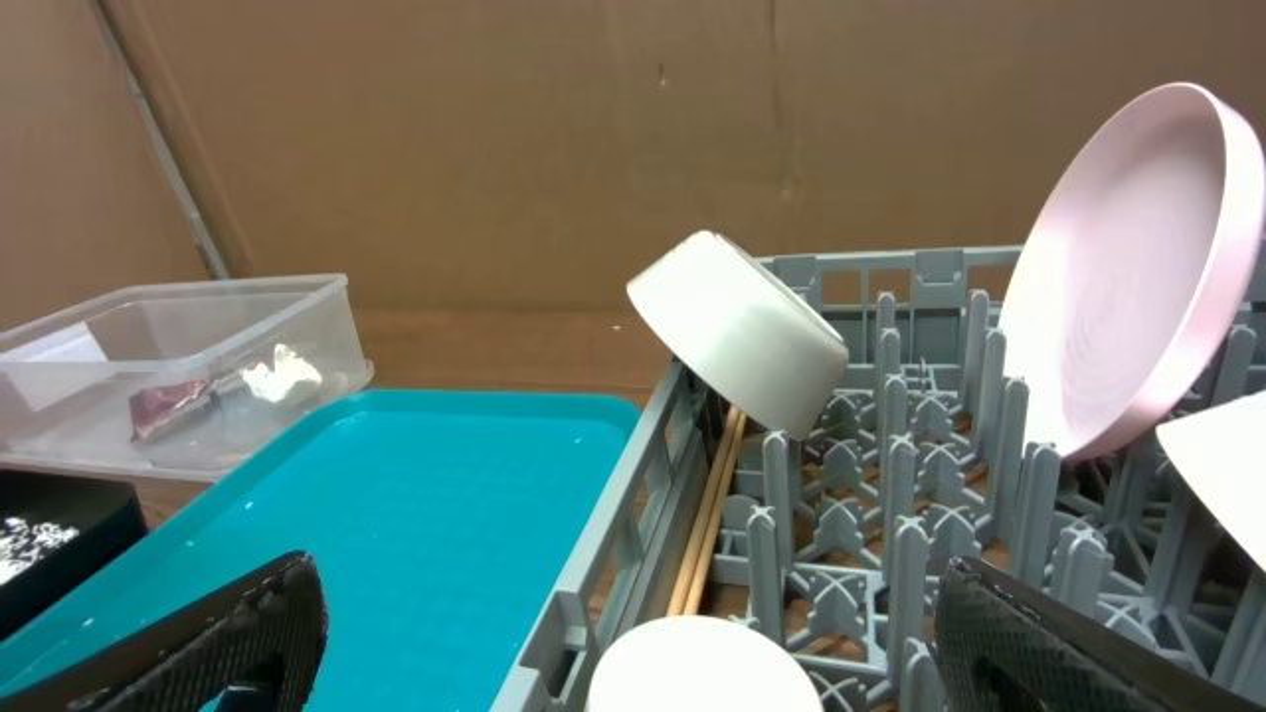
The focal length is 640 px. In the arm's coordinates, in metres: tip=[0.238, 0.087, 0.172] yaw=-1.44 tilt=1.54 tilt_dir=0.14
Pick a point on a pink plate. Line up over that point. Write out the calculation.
Pink plate: pixel (1132, 275)
Where the gripper would land: below the image
Error right in the image ≈ 0.235 m
Error up in the image ≈ 0.223 m
Image right, in the arm's axes = (cos(yaw), sin(yaw)) = (cos(-1.44), sin(-1.44)) = (0.130, -0.991)
Image up, in the arm's axes = (-sin(yaw), cos(yaw)) = (0.991, 0.130)
Move = error right * image right + error up * image up = 0.235 * (0.130, -0.991) + 0.223 * (0.991, 0.130) = (0.252, -0.204) m
New position = tip + move = (0.238, 0.087) + (0.252, -0.204) = (0.490, -0.117) m
Distance to move = sqrt(0.252^2 + (-0.204)^2) = 0.324 m
Lined up to begin with (within 0.02 m)? 0.324 >= 0.02, so no
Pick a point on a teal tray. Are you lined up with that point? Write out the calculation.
Teal tray: pixel (428, 485)
Where the gripper would land: below the image
Error right in the image ≈ -0.172 m
Error up in the image ≈ 0.293 m
Image right, in the arm's axes = (cos(yaw), sin(yaw)) = (cos(-1.44), sin(-1.44)) = (0.130, -0.991)
Image up, in the arm's axes = (-sin(yaw), cos(yaw)) = (0.991, 0.130)
Move = error right * image right + error up * image up = -0.172 * (0.130, -0.991) + 0.293 * (0.991, 0.130) = (0.268, 0.209) m
New position = tip + move = (0.238, 0.087) + (0.268, 0.209) = (0.506, 0.296) m
Distance to move = sqrt(0.268^2 + 0.209^2) = 0.340 m
Lined up (within 0.02 m)? 0.340 >= 0.02, so no
